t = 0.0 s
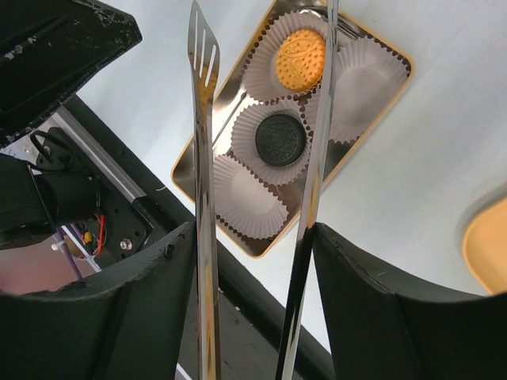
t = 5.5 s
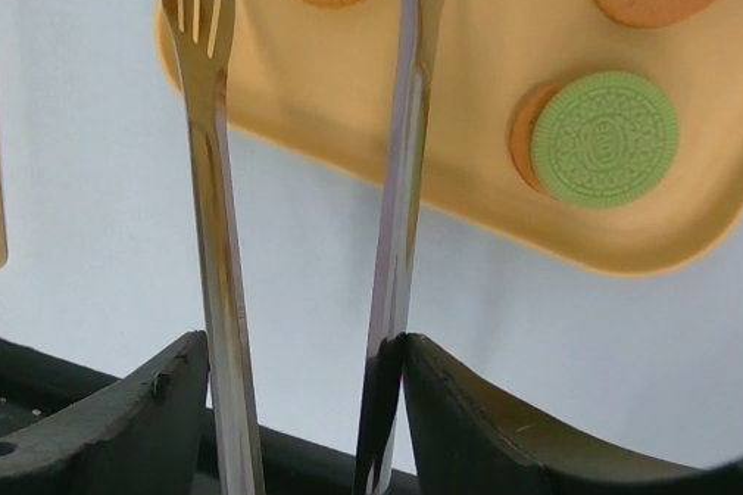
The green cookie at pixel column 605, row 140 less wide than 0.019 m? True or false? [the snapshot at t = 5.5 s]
False

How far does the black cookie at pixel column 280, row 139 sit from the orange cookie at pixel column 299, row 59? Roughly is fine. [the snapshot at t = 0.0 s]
Estimated: 0.07 m.

